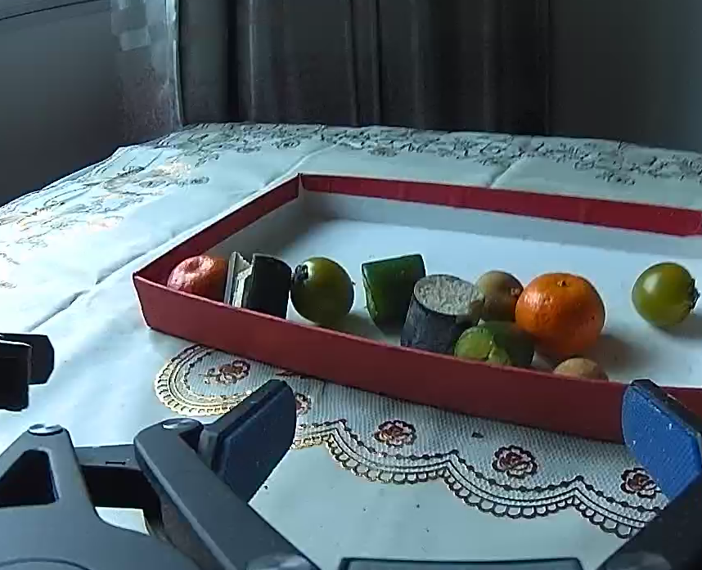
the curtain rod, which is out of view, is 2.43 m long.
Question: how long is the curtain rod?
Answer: 2.43 m

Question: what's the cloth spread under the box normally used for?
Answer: it's normally used to cover and protect a table and make it look nice.

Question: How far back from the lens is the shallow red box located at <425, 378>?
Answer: approx. 10.2 in

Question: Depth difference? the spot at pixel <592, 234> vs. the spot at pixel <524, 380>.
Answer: approx. 5.8 in

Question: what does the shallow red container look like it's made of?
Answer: it looks like it's made of cardboard.

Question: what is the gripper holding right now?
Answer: nothing, it's empty

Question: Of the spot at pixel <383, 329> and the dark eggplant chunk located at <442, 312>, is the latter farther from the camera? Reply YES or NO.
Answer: NO

